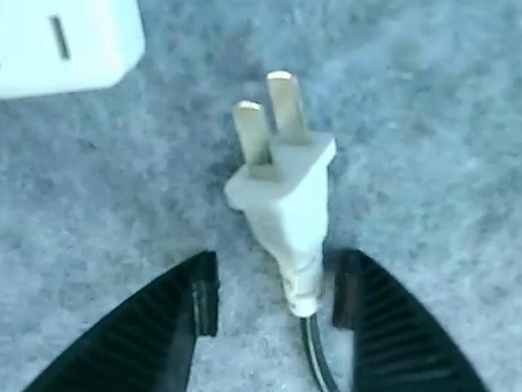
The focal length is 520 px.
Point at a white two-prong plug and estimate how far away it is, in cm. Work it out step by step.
Location: (279, 186)
Opposite edges: (224, 187), (326, 197)
Size in the image = √((326 − 224)² + (197 − 187)²) = 102 px
Real size ≈ 2.2 cm
Distance = focal length × real size ÷ size in the image = 520 × 2.2 ÷ 102 = 11.2 cm
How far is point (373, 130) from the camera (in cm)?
10.9
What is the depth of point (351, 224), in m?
0.119
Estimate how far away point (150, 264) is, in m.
0.123
